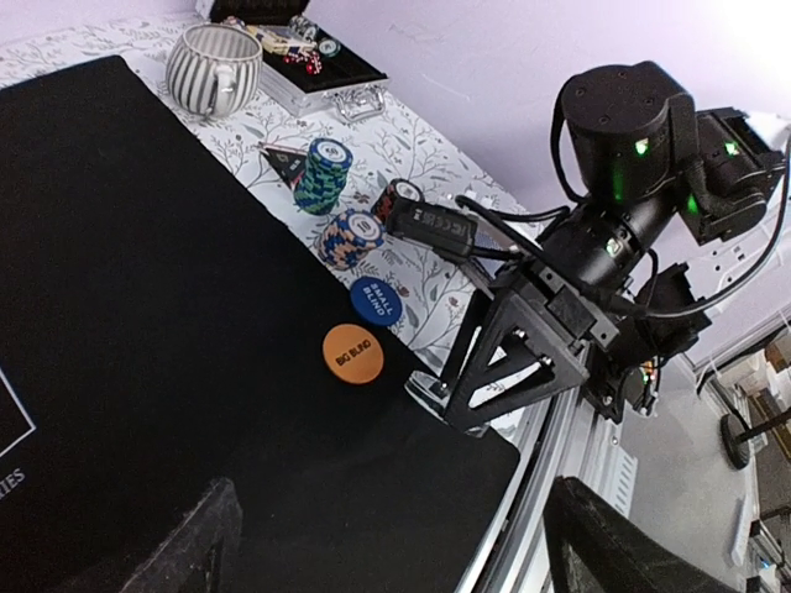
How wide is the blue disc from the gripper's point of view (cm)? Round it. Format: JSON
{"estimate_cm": 5}
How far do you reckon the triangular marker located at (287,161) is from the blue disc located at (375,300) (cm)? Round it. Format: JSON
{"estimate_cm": 17}
